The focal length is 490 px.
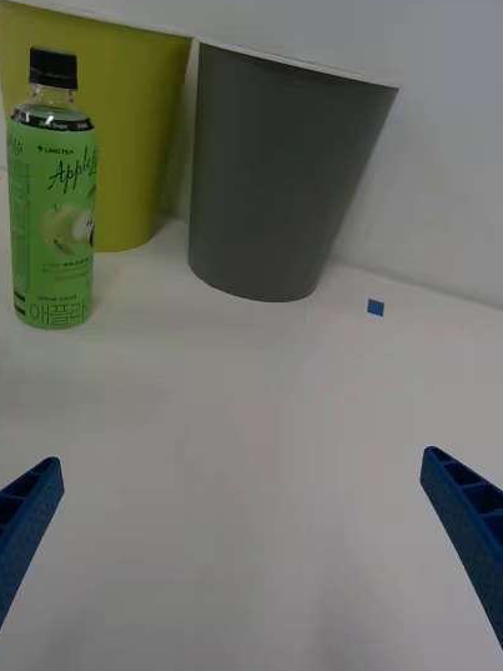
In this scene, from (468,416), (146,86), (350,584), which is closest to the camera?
(350,584)

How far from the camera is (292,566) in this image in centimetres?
27.1

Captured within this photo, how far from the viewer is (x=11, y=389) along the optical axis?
0.339 m

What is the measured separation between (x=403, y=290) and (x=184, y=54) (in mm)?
374

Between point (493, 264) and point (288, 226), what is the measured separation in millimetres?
309

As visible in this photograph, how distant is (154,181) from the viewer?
0.549m

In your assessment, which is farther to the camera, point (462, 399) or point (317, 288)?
point (317, 288)

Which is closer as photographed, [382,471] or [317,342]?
[382,471]

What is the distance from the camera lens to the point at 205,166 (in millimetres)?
474

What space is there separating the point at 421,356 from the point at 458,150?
256mm

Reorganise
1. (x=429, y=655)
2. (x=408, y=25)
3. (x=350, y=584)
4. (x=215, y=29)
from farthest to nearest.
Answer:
(x=215, y=29), (x=408, y=25), (x=350, y=584), (x=429, y=655)

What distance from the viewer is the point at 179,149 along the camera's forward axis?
2.048 ft

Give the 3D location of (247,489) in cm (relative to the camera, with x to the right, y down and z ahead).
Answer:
(-0.2, 9.7, 31.0)

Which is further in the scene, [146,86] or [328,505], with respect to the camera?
[146,86]

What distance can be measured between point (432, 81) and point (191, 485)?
0.499 meters

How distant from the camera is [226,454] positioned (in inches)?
13.01

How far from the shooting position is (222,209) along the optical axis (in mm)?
478

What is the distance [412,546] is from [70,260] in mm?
314

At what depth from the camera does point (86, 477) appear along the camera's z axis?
291 mm

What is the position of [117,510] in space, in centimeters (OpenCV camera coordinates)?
(-7.6, 9.9, 27.8)

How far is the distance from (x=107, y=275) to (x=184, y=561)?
0.326 meters

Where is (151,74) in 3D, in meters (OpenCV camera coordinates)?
(-0.095, -0.248, 0.455)

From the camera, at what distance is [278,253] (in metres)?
0.491
